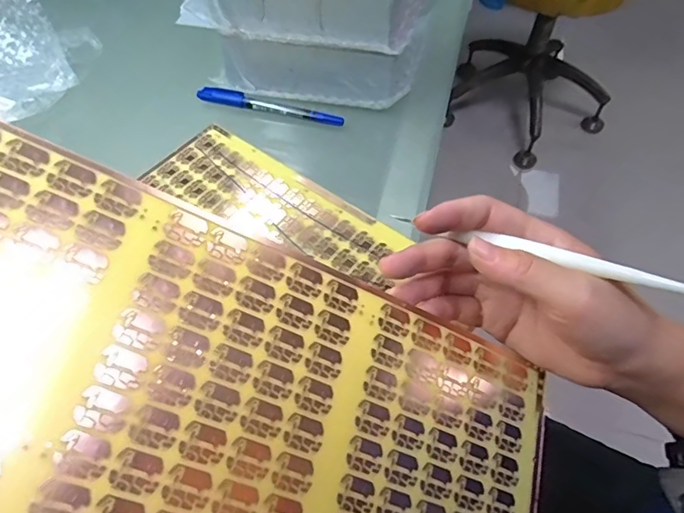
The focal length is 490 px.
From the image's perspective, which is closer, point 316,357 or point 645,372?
point 316,357

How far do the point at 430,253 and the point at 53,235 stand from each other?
0.591 ft

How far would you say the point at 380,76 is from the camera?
41.9cm

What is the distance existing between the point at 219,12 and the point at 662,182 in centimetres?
150.3

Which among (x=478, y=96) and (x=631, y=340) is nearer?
(x=631, y=340)

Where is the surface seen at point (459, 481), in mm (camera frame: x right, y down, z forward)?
(58, 112, 251)

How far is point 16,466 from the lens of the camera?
6.65 inches

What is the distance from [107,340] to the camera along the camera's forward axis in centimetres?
19.5

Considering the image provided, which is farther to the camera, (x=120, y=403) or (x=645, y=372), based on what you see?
(x=645, y=372)

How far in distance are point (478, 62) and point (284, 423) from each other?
1498mm

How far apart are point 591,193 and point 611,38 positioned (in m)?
0.45

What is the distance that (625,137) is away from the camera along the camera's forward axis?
142.3cm

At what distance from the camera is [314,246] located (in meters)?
0.36

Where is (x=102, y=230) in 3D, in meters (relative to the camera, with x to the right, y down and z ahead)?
(-0.105, -0.011, 0.209)

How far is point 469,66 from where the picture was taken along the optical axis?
1.52 metres

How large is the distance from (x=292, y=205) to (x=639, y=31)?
4.283 ft

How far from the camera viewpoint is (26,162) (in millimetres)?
203

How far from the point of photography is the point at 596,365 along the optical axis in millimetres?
269

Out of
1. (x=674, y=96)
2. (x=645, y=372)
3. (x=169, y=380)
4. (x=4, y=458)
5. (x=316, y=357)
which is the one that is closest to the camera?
(x=4, y=458)

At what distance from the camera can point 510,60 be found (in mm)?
1335

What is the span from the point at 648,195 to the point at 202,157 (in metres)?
1.52

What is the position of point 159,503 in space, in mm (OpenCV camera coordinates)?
(-71, 95, 186)

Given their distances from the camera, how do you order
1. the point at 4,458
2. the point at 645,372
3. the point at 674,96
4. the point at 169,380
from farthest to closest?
the point at 674,96
the point at 645,372
the point at 169,380
the point at 4,458
